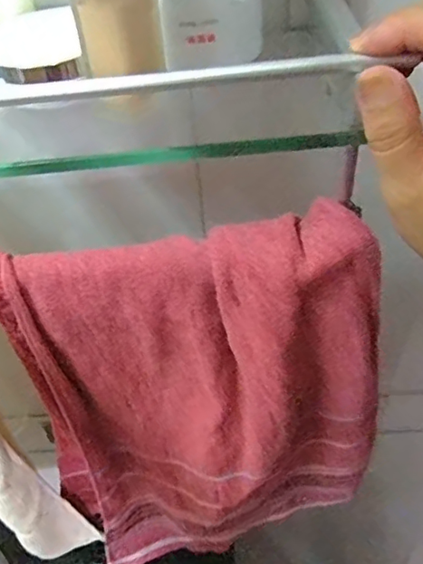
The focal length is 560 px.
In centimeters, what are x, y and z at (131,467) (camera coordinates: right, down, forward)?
(-6.9, 16.1, 48.5)

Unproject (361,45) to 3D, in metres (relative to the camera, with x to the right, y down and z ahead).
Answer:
(0.061, -0.096, 0.233)

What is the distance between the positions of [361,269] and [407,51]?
4.63 inches

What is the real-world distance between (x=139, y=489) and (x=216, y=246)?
0.966 ft

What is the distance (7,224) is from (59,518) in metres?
0.328

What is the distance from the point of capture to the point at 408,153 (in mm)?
237

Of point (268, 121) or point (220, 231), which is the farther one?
point (268, 121)

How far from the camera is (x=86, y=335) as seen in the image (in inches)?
13.71

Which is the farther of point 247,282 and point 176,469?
point 176,469

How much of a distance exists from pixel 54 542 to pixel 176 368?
33.2cm

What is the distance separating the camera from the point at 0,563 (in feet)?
2.368

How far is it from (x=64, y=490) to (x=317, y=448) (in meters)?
0.259

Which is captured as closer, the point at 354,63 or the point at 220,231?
the point at 354,63

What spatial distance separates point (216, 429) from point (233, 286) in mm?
131

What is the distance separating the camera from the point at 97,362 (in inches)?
14.55

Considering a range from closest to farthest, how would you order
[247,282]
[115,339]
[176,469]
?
[247,282], [115,339], [176,469]

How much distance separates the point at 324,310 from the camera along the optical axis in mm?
326

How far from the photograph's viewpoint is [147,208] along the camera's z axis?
444mm

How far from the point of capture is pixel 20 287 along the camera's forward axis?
12.42 inches

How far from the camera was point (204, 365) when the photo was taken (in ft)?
1.195

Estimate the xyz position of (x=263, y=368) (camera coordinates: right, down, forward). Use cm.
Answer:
(3.1, 5.2, 33.9)

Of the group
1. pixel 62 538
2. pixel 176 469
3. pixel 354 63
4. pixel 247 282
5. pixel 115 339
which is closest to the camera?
pixel 354 63

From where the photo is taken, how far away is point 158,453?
445 mm
